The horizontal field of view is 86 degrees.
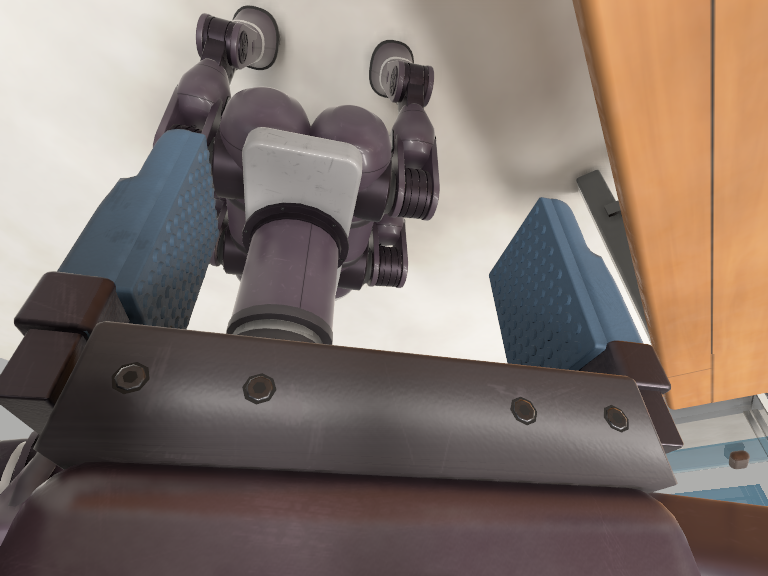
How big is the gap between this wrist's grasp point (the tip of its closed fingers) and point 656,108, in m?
0.387

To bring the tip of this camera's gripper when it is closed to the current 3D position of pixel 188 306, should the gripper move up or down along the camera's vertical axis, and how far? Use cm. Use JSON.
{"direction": "down", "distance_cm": 2.8}

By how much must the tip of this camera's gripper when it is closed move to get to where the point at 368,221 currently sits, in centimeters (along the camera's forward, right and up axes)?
(68.2, -2.7, 10.9)

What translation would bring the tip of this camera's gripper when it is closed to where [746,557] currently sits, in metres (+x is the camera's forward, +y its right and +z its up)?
(0.155, 0.255, -0.210)

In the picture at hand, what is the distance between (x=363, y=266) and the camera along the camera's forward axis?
90.7 cm

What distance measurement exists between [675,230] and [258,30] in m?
0.883

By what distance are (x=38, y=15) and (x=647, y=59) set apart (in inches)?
52.39

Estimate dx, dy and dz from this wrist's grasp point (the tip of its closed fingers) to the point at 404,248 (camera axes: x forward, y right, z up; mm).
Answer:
(826, 52, 69)

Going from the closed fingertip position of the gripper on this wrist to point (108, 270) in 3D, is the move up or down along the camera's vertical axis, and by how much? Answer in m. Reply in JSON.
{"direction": "down", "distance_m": 0.019}

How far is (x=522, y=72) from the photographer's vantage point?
111.4cm

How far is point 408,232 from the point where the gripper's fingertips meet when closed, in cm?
147.4

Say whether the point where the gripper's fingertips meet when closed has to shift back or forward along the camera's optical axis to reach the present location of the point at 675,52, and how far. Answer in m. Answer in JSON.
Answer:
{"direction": "forward", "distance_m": 0.213}

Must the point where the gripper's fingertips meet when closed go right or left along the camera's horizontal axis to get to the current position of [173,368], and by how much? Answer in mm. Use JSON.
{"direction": "left", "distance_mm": 27}

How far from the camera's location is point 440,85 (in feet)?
3.740

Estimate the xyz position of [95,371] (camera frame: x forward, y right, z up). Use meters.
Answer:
(0.058, -0.041, -0.012)

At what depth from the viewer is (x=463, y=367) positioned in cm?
7.2

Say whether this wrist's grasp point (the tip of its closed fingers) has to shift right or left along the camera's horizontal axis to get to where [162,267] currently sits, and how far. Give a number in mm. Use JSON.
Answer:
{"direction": "left", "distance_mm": 43}

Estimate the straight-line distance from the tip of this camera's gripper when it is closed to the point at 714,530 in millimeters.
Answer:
378

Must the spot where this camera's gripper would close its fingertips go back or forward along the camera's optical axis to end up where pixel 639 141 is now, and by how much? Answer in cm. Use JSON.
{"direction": "forward", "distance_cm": 27.8}

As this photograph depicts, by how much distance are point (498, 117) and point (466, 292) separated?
86.0cm
